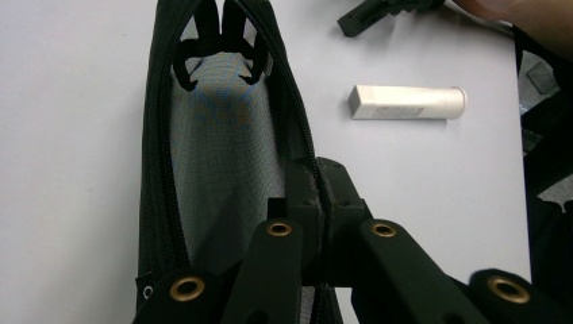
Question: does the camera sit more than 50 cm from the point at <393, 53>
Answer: no

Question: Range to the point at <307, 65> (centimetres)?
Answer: roughly 24.6 cm

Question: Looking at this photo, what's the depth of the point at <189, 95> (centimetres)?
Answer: roughly 18.1 cm

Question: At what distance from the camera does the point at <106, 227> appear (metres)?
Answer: roughly 0.160 m

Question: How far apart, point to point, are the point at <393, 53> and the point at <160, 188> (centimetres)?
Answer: roughly 25.6 cm

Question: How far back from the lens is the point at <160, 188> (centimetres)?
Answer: roughly 8.9 cm

